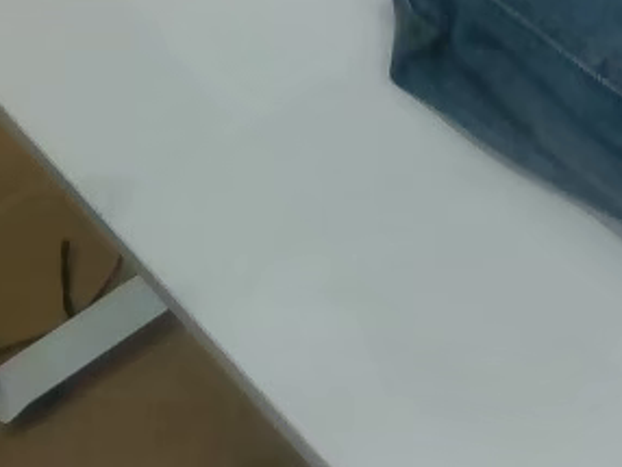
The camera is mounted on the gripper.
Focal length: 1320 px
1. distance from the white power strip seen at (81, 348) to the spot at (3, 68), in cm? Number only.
87.2
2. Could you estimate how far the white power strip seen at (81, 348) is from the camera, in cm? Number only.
140.1
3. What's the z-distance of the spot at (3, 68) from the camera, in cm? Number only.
55.8
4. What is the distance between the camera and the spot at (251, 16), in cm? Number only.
56.4
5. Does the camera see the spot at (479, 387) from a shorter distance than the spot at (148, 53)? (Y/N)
Y
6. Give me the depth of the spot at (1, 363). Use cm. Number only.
141.2
